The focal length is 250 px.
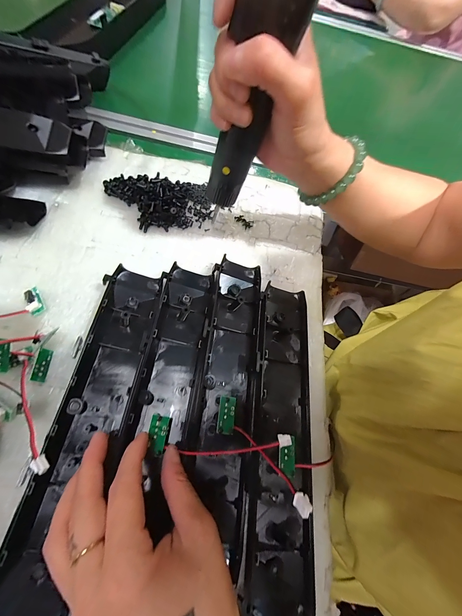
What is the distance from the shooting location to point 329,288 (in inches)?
44.70

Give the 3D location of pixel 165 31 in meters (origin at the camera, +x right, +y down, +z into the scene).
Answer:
(-0.147, -0.618, 0.563)

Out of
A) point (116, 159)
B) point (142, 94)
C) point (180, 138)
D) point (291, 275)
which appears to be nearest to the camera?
point (291, 275)

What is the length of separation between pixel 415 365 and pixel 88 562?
213 mm

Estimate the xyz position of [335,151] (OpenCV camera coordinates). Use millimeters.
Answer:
(87, -130, 209)

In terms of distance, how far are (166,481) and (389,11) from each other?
118.5 cm

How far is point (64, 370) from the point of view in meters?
0.234

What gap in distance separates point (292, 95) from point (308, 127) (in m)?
0.027

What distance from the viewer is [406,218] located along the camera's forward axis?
26.6cm

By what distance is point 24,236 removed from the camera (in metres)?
0.284

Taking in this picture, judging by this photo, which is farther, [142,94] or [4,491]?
[142,94]

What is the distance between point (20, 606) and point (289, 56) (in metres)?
0.379

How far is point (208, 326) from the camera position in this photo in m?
0.245

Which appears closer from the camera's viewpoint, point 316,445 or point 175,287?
point 316,445

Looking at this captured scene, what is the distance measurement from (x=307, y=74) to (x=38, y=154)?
0.283 m

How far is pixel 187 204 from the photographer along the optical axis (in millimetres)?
338

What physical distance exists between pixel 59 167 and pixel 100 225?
7.2 centimetres

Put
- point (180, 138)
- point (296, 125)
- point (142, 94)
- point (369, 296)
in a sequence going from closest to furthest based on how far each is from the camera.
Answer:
point (296, 125) → point (180, 138) → point (142, 94) → point (369, 296)

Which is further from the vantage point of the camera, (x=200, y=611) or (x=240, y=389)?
(x=240, y=389)

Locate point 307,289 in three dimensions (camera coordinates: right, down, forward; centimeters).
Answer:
(9.5, -2.3, 31.0)

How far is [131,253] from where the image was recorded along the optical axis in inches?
11.70

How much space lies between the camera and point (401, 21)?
2.300 ft

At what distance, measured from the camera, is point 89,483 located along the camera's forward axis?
0.156 metres
